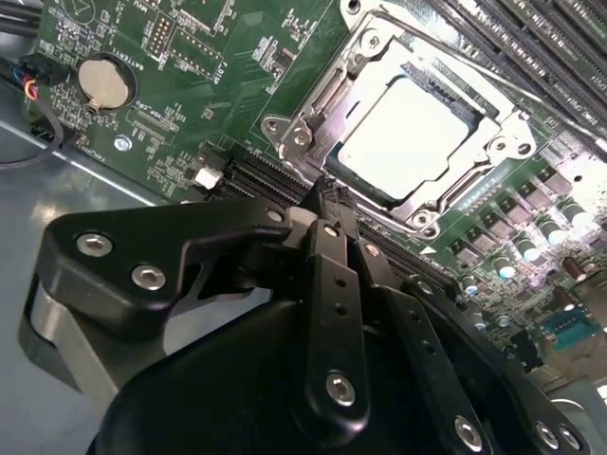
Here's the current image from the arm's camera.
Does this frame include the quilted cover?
no
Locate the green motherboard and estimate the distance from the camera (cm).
[217, 66], 15.0 cm
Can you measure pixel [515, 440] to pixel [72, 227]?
about 9.9 cm
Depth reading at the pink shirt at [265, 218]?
not found
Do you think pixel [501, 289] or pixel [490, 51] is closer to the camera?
pixel [490, 51]
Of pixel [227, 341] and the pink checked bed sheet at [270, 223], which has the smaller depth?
pink checked bed sheet not visible
